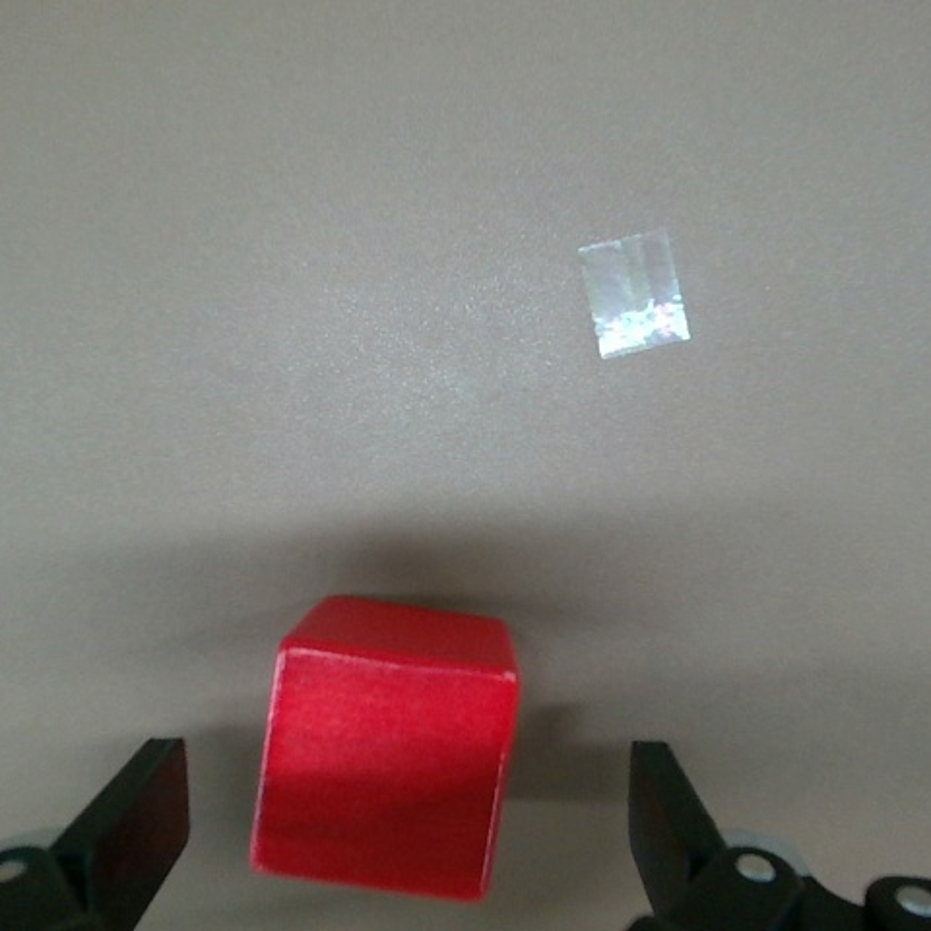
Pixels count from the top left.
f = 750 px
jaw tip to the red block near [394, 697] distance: 2.1cm
